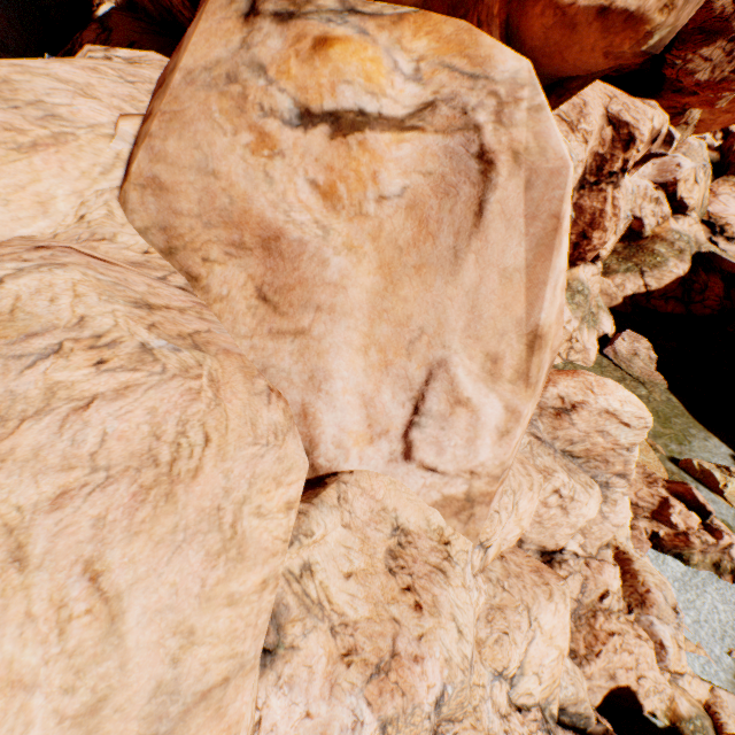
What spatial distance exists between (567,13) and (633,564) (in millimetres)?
13383

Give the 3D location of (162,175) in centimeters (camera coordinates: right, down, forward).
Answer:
(-247, -232, 443)

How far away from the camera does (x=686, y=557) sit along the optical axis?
12.5 metres

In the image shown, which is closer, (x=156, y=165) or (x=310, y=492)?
(x=310, y=492)

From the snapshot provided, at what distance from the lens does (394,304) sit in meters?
3.84

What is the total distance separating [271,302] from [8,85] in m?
5.21

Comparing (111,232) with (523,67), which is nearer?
(523,67)

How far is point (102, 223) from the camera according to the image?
443 centimetres

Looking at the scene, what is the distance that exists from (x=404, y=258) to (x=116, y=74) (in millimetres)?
6949

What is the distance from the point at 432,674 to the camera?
291cm

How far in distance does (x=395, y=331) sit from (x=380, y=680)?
9.78 feet

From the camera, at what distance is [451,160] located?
3.68m

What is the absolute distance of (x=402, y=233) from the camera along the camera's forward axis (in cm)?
379

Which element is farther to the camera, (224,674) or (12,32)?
(12,32)

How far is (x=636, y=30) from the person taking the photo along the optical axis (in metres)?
7.75

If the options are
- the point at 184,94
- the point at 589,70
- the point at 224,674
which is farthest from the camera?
the point at 589,70

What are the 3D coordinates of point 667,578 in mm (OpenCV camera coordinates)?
(9940, 6975, 12164)

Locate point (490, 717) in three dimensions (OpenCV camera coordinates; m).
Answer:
(1.27, 3.60, 3.78)

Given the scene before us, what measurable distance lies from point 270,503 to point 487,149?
3.72m

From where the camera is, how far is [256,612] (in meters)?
2.28

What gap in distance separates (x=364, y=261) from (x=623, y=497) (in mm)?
10083

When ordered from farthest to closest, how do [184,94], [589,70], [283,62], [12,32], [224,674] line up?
[12,32] → [589,70] → [184,94] → [283,62] → [224,674]

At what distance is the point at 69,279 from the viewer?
3.15 meters
